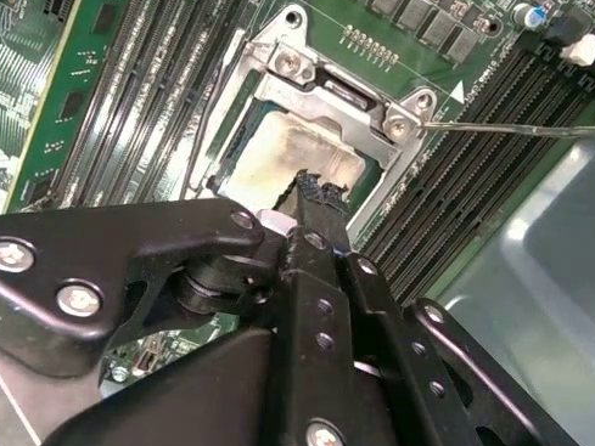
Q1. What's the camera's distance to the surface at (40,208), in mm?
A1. It's roughly 174 mm from the lens.

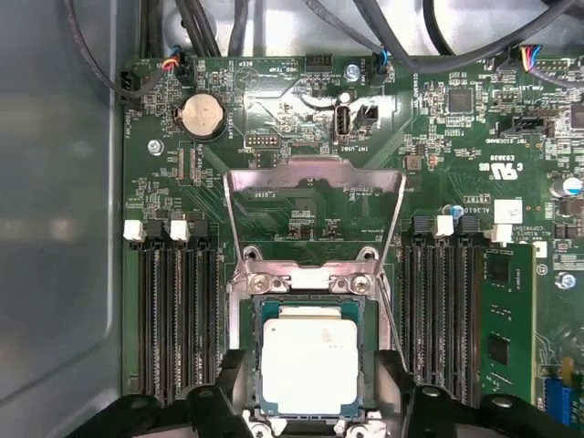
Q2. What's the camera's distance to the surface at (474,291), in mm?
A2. It's roughly 166 mm from the lens.

